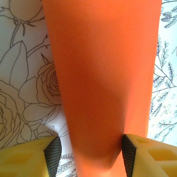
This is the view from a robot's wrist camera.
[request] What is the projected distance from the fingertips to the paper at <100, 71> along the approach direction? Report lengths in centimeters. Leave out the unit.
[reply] 0.6
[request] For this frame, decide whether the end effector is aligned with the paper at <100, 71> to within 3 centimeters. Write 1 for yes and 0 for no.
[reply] 0
